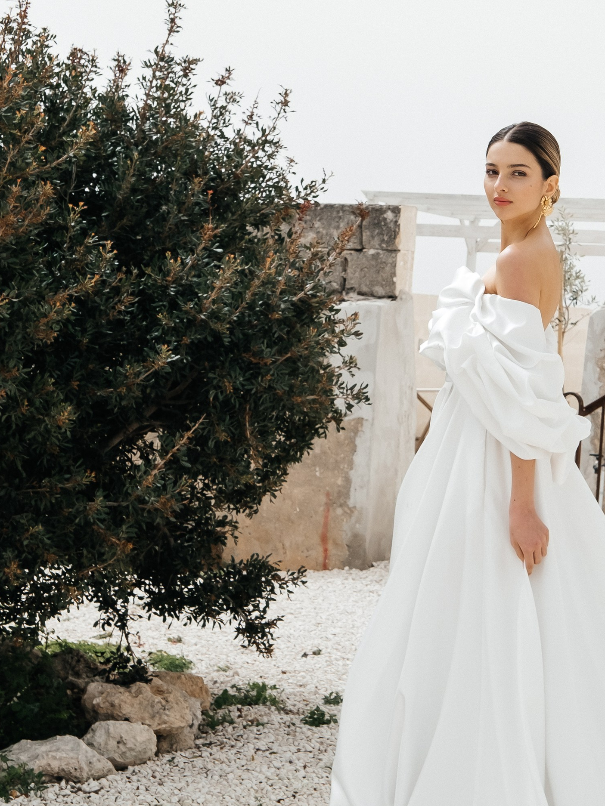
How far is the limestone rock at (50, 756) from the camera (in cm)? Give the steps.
Endpoints: (2, 751), (114, 767)
Physical span ≈ 32.5 cm
Span in pixels = √((114 − 2)² + (767 − 751)²) = 113 px
Focal length ≈ 1930 px
Depth = focal length × physical span ÷ span in pixels = 1930 × 32.5 ÷ 113 = 555.1 cm
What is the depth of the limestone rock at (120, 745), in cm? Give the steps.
Endpoints: (83, 742), (156, 745)
Physical span ≈ 21.6 cm
Span in pixels = √((156 − 83)² + (745 − 742)²) = 73 px
Depth = focal length × physical span ÷ span in pixels = 1930 × 21.6 ÷ 73 = 571.1 cm
